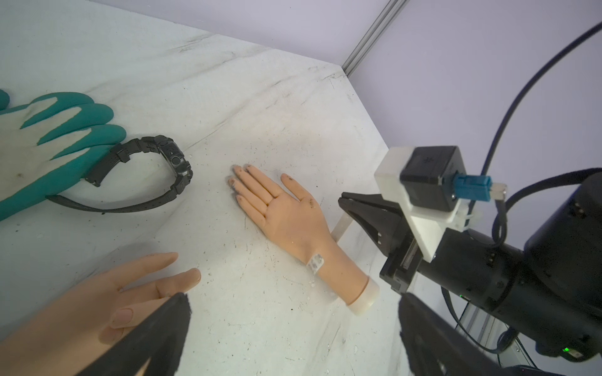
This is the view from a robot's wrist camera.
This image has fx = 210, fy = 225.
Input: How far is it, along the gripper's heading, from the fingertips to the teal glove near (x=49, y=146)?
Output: Approx. 13.9 cm
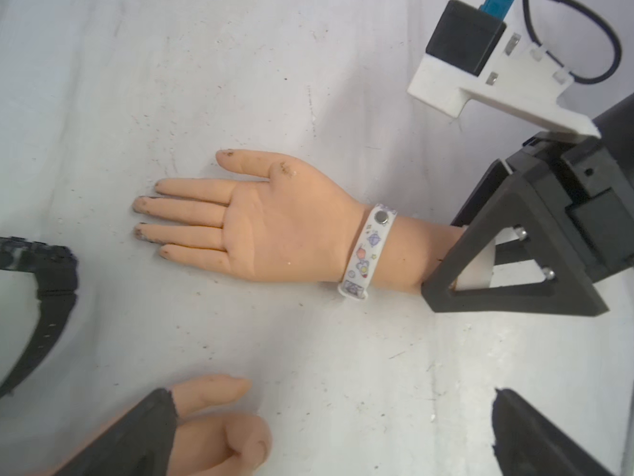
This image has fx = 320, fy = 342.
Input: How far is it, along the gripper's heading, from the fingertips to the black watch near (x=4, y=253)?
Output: Approx. 10.4 cm
